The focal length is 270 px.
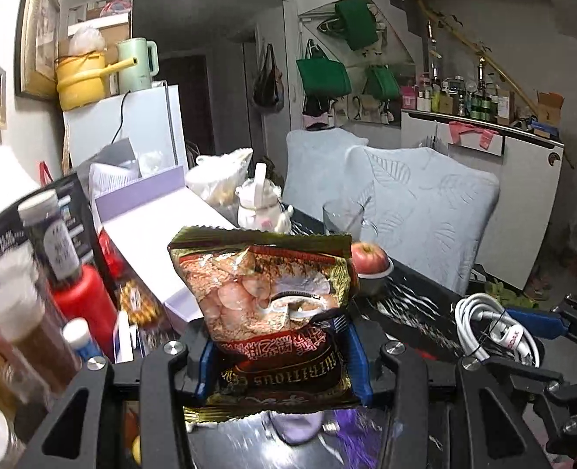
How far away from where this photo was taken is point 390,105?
237.8 centimetres

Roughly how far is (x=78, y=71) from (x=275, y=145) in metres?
2.038

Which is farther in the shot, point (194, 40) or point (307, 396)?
point (194, 40)

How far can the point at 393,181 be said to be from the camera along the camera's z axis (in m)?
0.675

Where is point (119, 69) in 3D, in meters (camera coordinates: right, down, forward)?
(-0.622, -0.607, 0.705)

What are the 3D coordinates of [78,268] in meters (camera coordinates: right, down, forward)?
(-0.272, 0.047, 0.268)

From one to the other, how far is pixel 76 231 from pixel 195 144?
3676 millimetres

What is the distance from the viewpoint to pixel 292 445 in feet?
0.770

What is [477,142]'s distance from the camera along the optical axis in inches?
46.31

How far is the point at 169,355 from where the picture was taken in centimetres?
7.1

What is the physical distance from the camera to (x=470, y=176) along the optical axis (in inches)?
20.96

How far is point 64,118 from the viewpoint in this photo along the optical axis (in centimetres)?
69.1

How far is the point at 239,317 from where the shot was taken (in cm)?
7.8

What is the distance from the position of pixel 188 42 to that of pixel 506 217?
3824 mm

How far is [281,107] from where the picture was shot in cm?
220.3

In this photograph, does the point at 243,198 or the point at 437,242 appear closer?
the point at 243,198

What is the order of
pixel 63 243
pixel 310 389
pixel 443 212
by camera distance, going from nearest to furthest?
1. pixel 310 389
2. pixel 63 243
3. pixel 443 212

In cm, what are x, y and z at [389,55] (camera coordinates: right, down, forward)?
(102.9, -178.7, 211.5)

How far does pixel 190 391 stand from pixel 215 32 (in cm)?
348.0

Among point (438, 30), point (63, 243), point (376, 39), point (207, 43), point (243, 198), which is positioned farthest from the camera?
point (207, 43)

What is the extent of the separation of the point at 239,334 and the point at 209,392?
0.021m

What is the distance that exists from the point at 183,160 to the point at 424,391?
1193 mm

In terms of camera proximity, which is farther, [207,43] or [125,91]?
[207,43]
